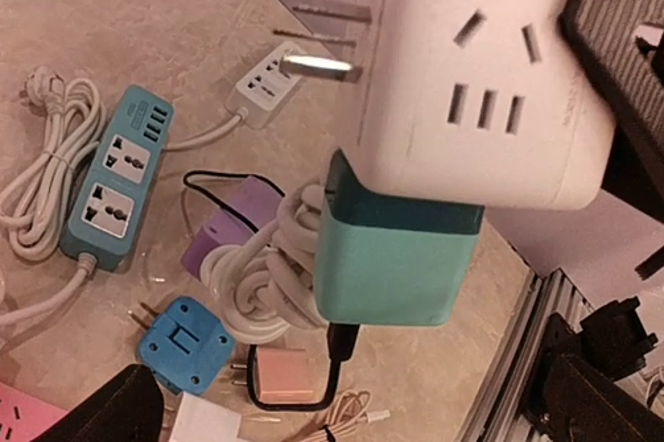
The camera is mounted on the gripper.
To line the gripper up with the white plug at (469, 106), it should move 22mm right and 59mm up.
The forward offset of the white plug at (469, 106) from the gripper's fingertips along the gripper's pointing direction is 18mm.
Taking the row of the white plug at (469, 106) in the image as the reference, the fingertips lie below it.
